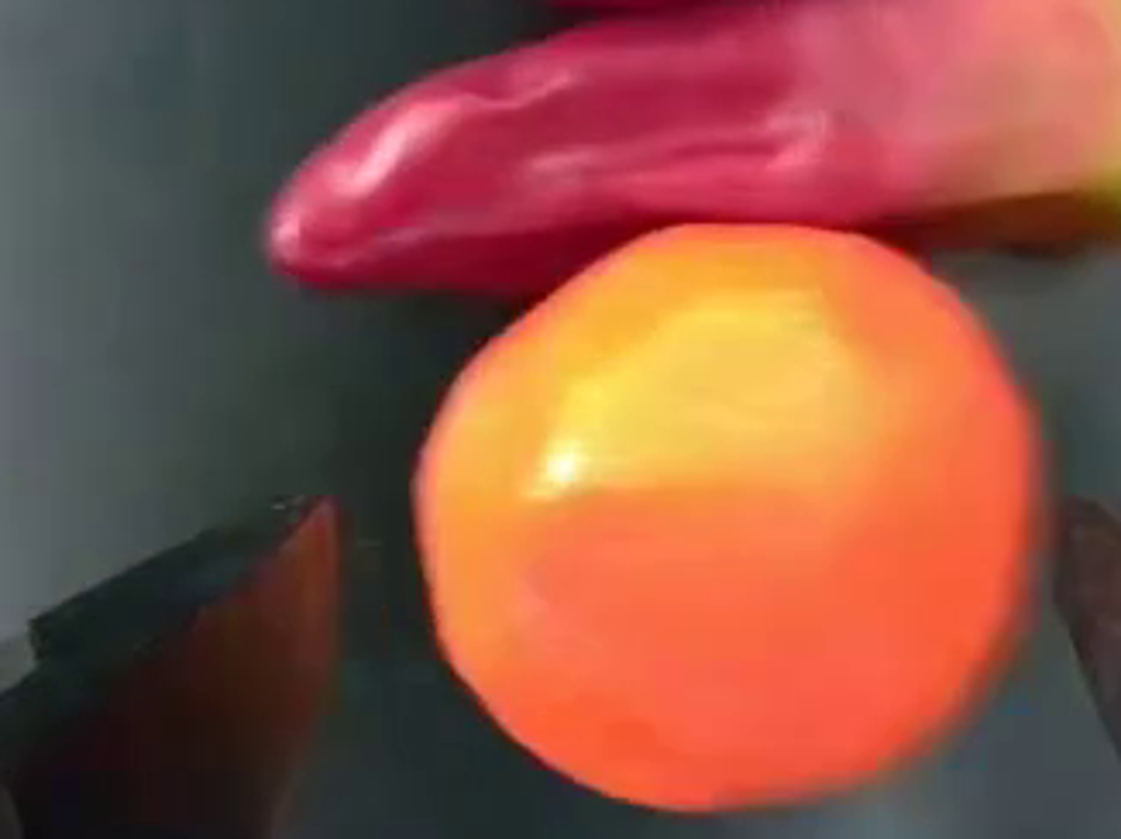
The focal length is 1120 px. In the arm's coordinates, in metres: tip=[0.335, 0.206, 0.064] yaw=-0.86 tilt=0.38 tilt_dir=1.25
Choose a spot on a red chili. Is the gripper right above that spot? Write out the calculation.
Red chili: pixel (744, 118)
Where the gripper would land: (712, 547)
Gap right in the picture ≈ 0.000 m
Gap up in the picture ≈ 0.049 m
Picture right, in the arm's axes = (cos(yaw), sin(yaw)) = (cos(-0.86), sin(-0.86)) = (0.652, -0.758)
Picture up, in the arm's axes = (-sin(yaw), cos(yaw)) = (0.758, 0.652)
Move = gap right * picture right + gap up * picture up = 0.000 * (0.652, -0.758) + 0.049 * (0.758, 0.652) = (0.037, 0.032) m
New position = tip + move = (0.335, 0.206) + (0.037, 0.032) = (0.372, 0.238) m
Distance to move = sqrt(0.037^2 + 0.032^2) = 0.049 m
Lined up (within 0.02 m)? 0.049 >= 0.02, so no
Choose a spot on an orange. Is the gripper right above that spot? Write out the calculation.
Orange: pixel (727, 517)
Where the gripper would land: (712, 547)
Gap right in the picture ≈ 0.001 m
Gap up in the picture ≈ 0.003 m
Picture right, in the arm's axes = (cos(yaw), sin(yaw)) = (cos(-0.86), sin(-0.86)) = (0.652, -0.758)
Picture up, in the arm's axes = (-sin(yaw), cos(yaw)) = (0.758, 0.652)
Move = gap right * picture right + gap up * picture up = 0.001 * (0.652, -0.758) + 0.003 * (0.758, 0.652) = (0.003, 0.001) m
New position = tip + move = (0.335, 0.206) + (0.003, 0.001) = (0.338, 0.207) m
Distance to move = sqrt(0.003^2 + 0.001^2) = 0.003 m
Lined up (within 0.02 m)? 0.003 < 0.02, so yes
